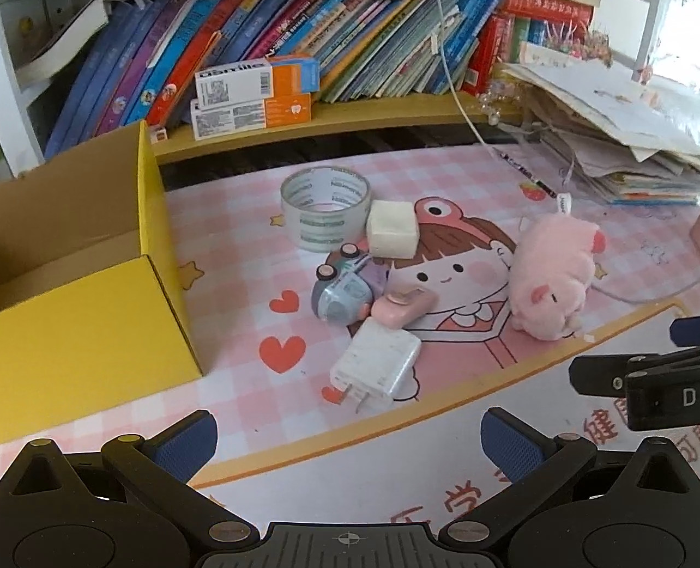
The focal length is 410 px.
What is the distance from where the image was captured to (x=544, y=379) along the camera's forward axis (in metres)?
0.28

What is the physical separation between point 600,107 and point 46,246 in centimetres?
64.4

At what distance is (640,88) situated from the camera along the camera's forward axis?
0.53 m

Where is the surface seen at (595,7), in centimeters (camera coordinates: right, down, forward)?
(44.9, -52.7, 52.1)

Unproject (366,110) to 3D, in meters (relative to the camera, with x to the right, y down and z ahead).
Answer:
(0.021, -0.235, 0.516)

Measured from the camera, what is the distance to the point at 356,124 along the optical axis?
0.50 m

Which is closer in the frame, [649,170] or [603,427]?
[603,427]

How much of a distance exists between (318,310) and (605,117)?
0.38 m

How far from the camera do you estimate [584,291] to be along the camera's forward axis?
11.11 inches

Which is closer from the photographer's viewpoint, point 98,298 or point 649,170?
point 98,298

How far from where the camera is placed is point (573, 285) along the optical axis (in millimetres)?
277

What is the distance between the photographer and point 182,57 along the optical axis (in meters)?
0.42

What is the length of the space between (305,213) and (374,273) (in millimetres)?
86

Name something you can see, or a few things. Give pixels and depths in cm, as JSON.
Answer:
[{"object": "charger", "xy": [375, 366], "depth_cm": 25.6}, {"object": "yellow box", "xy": [61, 315], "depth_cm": 18.4}, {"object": "bookshelf", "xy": [350, 108], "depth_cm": 52.0}, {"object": "desk mat", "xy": [459, 407], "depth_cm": 26.4}]

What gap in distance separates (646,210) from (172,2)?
2.236 feet

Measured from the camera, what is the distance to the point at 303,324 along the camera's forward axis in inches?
12.31

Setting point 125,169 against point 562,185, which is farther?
point 562,185

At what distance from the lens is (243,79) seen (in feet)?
1.36
